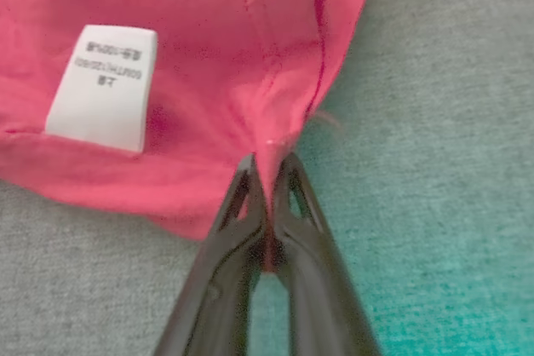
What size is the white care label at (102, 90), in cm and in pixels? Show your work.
True size ~ 3.2 cm
Endpoints: (92, 143), (116, 27)
Size in the image = sqrt((116 - 92)**2 + (143 - 27)**2) = 118 px
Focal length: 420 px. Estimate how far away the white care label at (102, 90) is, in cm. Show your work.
Distance = focal length * true size / size in the image = 420 * 3.2 / 118 = 11.4 cm
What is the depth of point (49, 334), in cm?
10.3
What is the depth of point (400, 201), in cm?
10.1
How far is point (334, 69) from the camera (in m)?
0.113
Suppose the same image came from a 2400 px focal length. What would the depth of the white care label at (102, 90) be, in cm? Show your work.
Distance = focal length * true size / size in the image = 2400 * 3.2 / 118 = 65.1 cm
